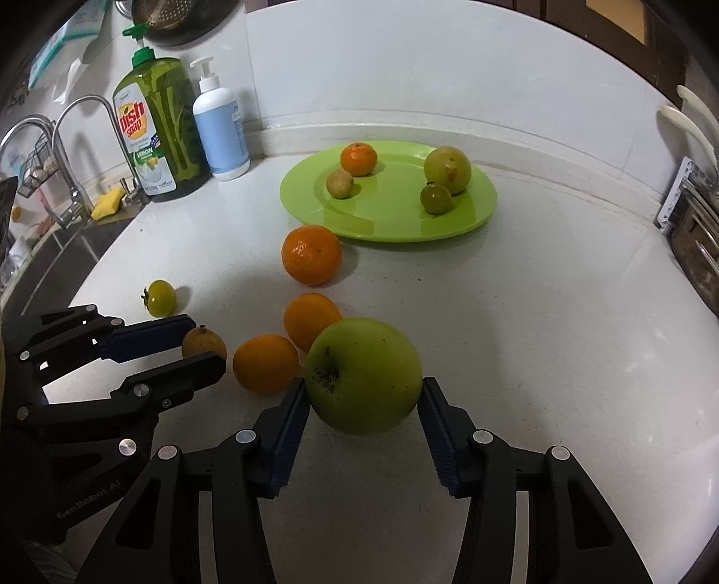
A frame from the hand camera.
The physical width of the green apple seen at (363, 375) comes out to 48 millimetres.
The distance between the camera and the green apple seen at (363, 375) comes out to 96 millimetres.
